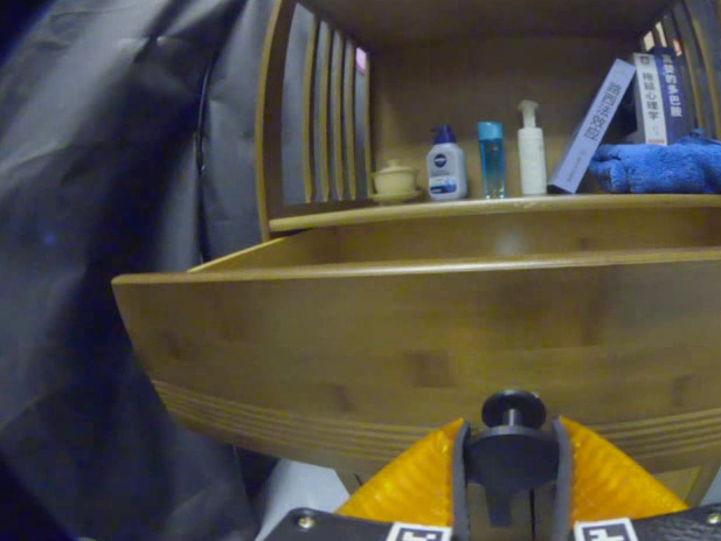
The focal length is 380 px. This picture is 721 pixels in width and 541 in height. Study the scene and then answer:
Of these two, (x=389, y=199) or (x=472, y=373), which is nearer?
(x=472, y=373)

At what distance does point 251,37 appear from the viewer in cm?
70.3

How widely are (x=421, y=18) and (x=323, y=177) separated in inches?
13.73

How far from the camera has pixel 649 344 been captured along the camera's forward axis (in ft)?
0.364

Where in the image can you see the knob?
(512, 415)

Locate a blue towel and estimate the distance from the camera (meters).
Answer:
[680, 167], 0.244 meters

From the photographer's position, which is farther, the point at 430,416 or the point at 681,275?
the point at 430,416

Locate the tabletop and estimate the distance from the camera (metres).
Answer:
(517, 208), 0.318 metres

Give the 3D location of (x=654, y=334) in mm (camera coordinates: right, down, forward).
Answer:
(107, 28, 109)

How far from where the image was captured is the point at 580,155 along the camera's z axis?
17.01 inches

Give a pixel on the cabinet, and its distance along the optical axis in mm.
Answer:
(517, 76), 581 mm

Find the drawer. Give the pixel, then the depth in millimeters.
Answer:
(522, 345), 131 millimeters

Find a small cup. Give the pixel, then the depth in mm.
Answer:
(394, 181), 616 mm

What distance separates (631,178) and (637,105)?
261 mm

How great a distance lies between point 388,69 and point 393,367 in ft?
2.350

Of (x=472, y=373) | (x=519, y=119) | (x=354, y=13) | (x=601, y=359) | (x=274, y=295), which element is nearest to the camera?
(x=601, y=359)

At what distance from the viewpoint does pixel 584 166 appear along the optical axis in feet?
1.415

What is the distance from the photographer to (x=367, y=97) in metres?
0.676

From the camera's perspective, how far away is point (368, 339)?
157mm

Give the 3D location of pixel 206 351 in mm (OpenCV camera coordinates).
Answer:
(-95, 50, 207)

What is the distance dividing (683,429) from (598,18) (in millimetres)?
695

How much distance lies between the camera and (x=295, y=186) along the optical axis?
2.475 ft

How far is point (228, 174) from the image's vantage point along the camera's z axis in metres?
0.760
